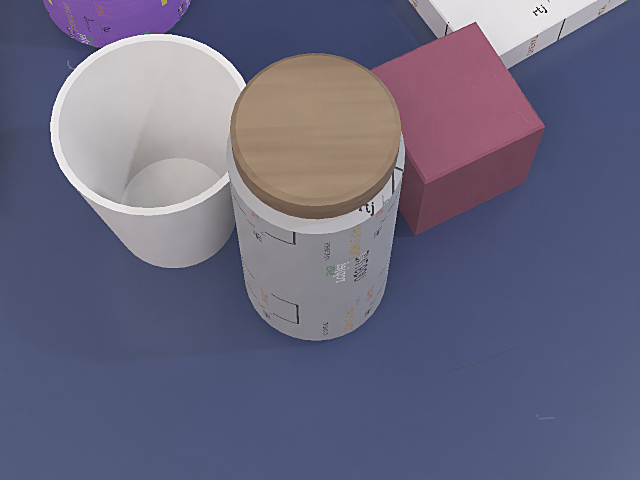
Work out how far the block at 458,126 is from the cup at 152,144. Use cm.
13.8 cm.
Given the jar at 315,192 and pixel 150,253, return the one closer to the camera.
The jar at 315,192.
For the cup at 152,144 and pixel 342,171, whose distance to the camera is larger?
The cup at 152,144.
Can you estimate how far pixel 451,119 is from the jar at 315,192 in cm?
12.8 cm.
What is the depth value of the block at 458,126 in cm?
51.1 cm.
